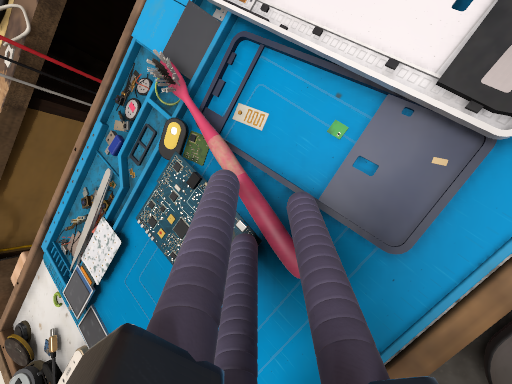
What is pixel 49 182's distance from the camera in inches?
15.07

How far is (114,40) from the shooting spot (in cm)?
77.4

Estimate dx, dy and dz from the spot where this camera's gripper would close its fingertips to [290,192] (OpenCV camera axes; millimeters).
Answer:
(21, -9, 5)

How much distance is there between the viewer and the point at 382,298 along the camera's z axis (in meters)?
0.122

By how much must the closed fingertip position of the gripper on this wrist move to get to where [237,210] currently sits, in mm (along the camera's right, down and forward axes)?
(-14, 4, 21)

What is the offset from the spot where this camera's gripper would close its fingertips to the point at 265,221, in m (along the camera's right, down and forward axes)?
(0.005, 0.009, -0.001)

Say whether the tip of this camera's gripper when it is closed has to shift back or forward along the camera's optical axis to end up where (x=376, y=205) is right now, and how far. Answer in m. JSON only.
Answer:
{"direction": "back", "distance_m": 0.019}

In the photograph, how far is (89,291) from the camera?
0.724 feet

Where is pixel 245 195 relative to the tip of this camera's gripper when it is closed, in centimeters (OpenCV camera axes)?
(-0.7, -0.7, 0.5)

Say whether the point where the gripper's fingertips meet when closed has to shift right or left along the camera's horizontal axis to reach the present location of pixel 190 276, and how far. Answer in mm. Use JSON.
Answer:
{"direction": "left", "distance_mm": 18}

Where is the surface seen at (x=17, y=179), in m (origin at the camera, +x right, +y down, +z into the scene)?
(-0.360, -0.019, 0.347)

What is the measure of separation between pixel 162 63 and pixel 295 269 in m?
0.178

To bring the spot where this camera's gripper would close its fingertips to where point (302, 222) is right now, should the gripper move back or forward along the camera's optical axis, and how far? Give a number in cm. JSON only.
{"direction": "back", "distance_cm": 3.6}

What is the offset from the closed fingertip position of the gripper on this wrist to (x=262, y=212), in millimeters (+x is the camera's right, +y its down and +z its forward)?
(4, 4, 0)

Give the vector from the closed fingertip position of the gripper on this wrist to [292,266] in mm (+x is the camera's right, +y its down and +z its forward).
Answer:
(21, 35, -6)

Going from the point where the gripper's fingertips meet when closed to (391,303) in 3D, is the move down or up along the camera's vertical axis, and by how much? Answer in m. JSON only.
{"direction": "down", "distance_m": 0.050}

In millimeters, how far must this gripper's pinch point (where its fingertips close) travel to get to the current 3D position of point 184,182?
68

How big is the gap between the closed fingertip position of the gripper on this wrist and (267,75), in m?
0.088
